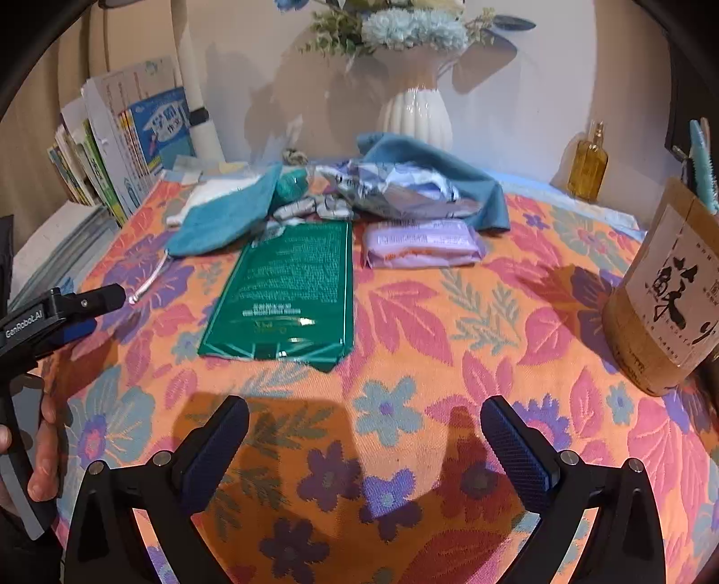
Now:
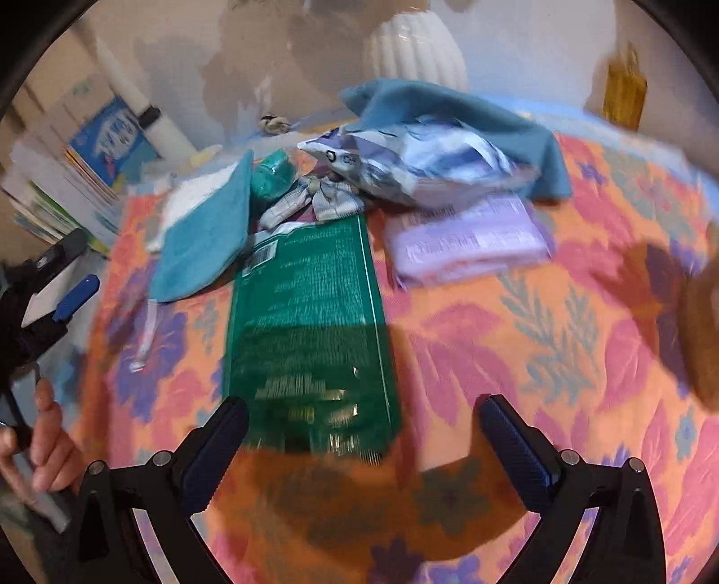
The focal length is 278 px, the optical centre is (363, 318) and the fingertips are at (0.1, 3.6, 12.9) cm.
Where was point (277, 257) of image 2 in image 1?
[283, 235]
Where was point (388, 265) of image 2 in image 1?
[362, 252]
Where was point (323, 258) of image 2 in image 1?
[317, 240]
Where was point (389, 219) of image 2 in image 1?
[369, 225]
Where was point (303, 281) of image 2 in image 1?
[299, 250]
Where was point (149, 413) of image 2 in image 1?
[131, 334]
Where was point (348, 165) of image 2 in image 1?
[349, 187]
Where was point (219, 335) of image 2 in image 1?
[219, 283]
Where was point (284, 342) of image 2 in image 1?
[276, 282]
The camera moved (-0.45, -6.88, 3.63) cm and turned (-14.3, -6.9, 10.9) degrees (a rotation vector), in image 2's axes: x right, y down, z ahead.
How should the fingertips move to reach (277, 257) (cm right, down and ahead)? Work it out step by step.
Match in image 1: (283, 235)
Lens distortion: small
Without the rotation = (283, 235) rotated by (14.3, 6.9, -10.9) degrees = (290, 172)
Disparity in y = 172 - 257 = -85 px
Pixels from centre = 172 - 318 = -146 px
Depth = (focal length * move down - pixels from centre * move ahead) / disparity = (278 * (-6.88) - (-146) * 3.63) / (-85) = (-1912.64 - (-529.98)) / (-85) = -1382.66 / (-85) = 16.3 cm
Right of the camera ~ -5.3 cm
Down from the camera ~ -3.8 cm
Offset = (right, down, depth) - fingertips = (-5.3, -3.8, 16.3) - (0.1, 3.6, 12.9) = (-5.4, -7.4, 3.4) cm
If I closed now, would that point be between the fingertips? no
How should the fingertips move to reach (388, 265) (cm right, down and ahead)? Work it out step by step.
Match in image 1: (362, 252)
Lens distortion: small
Without the rotation = (362, 252) rotated by (14.3, 6.9, -10.9) degrees = (376, 170)
Disparity in y = 170 - 265 = -95 px
Pixels from centre = 170 - 318 = -148 px
Depth = (focal length * move down - pixels from centre * move ahead) / disparity = (278 * (-6.88) - (-148) * 3.63) / (-95) = (-1912.64 - (-537.24)) / (-95) = -1375.4 / (-95) = 14.5 cm
Right of the camera = (x - centre x) * depth / focal length = (388 - 363) * 14.5 / 278 = 1.3 cm
Down from the camera = (y - centre y) * depth / focal length = (265 - 318) * 14.5 / 278 = -2.8 cm
Offset = (right, down, depth) - fingertips = (1.3, -2.8, 14.5) - (0.1, 3.6, 12.9) = (1.2, -6.4, 1.6) cm
If I closed now, would that point be between the fingertips? no
